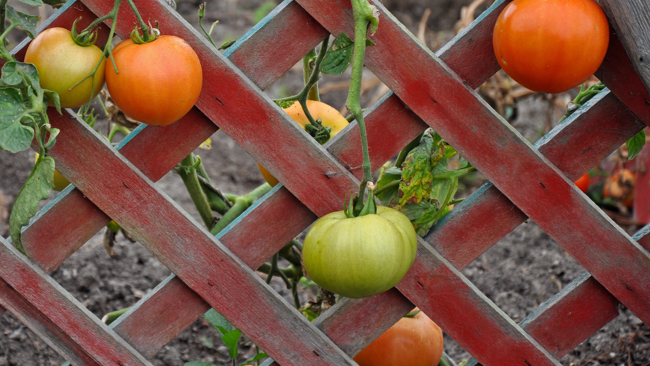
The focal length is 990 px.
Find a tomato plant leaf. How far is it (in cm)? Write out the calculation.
Position in the image: (31, 197)
Endpoints: (12, 243), (49, 157)
Size in pixels = √((49 − 12)² + (243 − 157)²) = 94 px
Real size ≈ 5.9 cm
Distance = focal length × real size ÷ size in pixels = 990 × 5.9 ÷ 94 = 62.1 cm
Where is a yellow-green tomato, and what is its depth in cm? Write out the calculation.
Position in the image: (360, 252)
Endpoints: (303, 262), (417, 241)
Size in pixels = √((417 − 303)² + (262 − 241)²) = 116 px
Real size ≈ 7.3 cm
Distance = focal length × real size ÷ size in pixels = 990 × 7.3 ÷ 116 = 62.3 cm
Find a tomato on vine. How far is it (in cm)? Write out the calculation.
Position in the image: (551, 38)
Endpoints: (497, 59), (605, 16)
Size in pixels = √((605 − 497)² + (59 − 16)²) = 116 px
Real size ≈ 7.6 cm
Distance = focal length × real size ÷ size in pixels = 990 × 7.6 ÷ 116 = 64.9 cm
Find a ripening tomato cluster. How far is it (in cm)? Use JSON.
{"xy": [56, 61], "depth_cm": 62.9}
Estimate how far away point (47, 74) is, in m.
0.630
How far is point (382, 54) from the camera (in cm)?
69.8
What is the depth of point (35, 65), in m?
0.630
